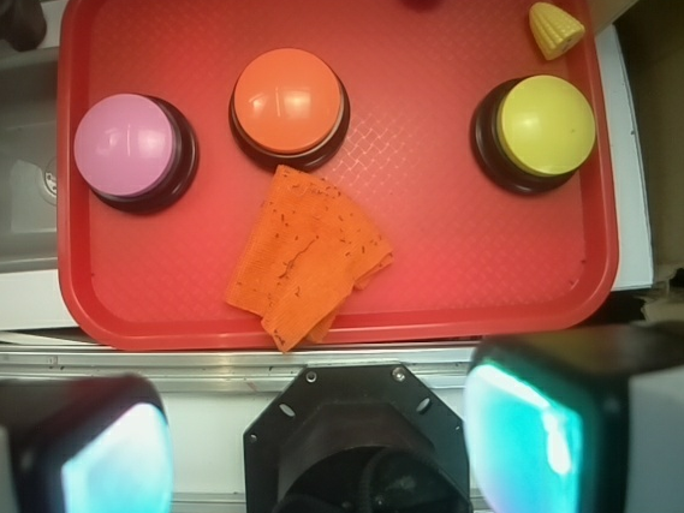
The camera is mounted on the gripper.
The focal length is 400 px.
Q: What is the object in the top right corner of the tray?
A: A yellow toy corn cob
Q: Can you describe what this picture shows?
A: A robot's gripper is over a red tray with pink, orange and yellow push buttons, a folded orange cloth and a small yellow toy corn cob.
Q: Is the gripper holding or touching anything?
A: No, the gripper isn't holding or touching anything.
Q: Camera distance of the tray near (90, 35)?
A: 284 millimetres
Q: How much distance separates the camera from the orange button near (290, 100)?
A: 261 millimetres
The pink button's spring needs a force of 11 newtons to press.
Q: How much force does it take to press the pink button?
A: It takes 11 newtons to press the pink button.
